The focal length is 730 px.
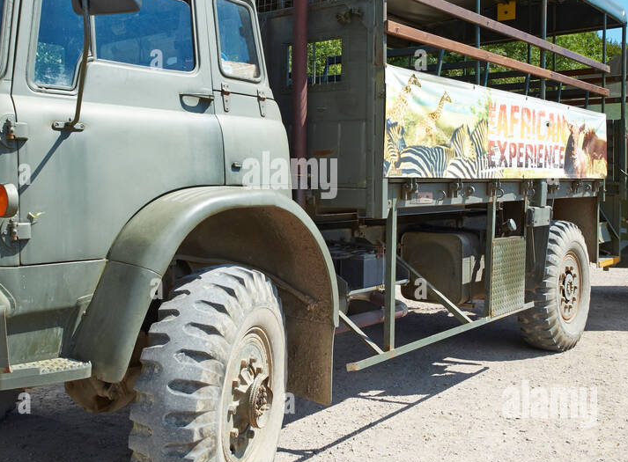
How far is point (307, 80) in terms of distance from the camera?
15.8 feet

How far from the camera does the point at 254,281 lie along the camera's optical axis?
3.63 meters

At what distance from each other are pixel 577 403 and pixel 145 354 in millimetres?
3923

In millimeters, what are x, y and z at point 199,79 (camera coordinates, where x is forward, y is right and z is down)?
(3685, -581, -767)

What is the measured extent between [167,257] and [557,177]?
4.96m

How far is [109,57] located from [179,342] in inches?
52.4

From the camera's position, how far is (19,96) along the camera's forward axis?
9.59 ft

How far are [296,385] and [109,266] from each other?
1595 millimetres

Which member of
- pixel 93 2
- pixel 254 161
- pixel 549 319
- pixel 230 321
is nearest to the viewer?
pixel 93 2

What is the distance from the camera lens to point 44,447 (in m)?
4.56

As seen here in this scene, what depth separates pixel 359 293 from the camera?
199 inches

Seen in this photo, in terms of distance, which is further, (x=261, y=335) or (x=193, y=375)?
(x=261, y=335)

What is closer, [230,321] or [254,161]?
[230,321]

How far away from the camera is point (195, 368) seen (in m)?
3.11

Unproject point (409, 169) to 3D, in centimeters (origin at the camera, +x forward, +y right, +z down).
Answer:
(475, 61, -40)

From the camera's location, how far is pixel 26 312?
2863mm

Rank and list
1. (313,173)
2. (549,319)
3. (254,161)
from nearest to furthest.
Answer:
(254,161) < (313,173) < (549,319)

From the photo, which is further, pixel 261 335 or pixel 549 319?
pixel 549 319

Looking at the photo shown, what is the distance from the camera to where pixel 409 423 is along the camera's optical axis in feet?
17.2

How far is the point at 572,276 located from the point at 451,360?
1.58 m

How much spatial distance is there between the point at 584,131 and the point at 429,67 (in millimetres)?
2104

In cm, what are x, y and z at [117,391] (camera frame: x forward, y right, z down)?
(374, -101, 82)

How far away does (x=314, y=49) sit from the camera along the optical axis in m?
4.98
